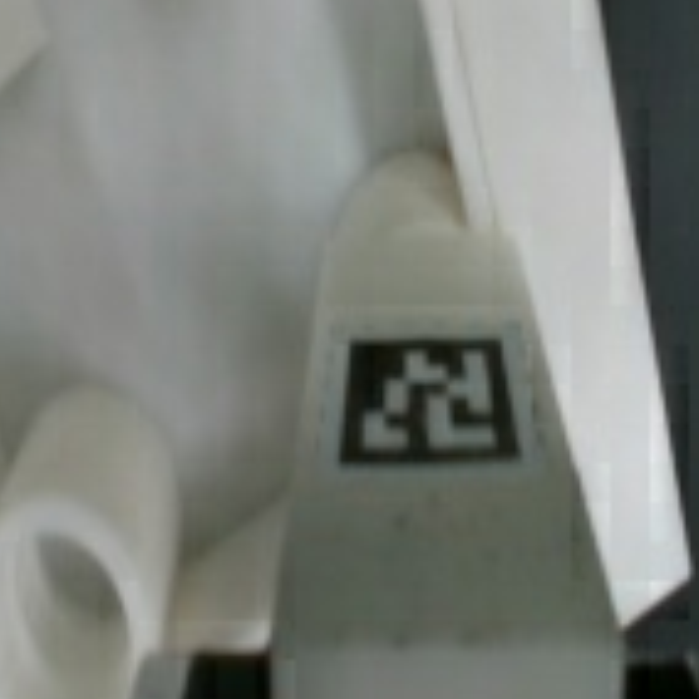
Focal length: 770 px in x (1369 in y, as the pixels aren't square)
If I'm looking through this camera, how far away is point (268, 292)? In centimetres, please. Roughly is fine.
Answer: 15
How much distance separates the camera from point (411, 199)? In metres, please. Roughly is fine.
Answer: 0.14
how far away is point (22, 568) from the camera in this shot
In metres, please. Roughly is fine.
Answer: 0.15
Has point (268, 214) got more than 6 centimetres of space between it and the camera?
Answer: yes
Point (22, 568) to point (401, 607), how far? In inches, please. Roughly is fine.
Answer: 4
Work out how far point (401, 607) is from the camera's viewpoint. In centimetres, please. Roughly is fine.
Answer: 7
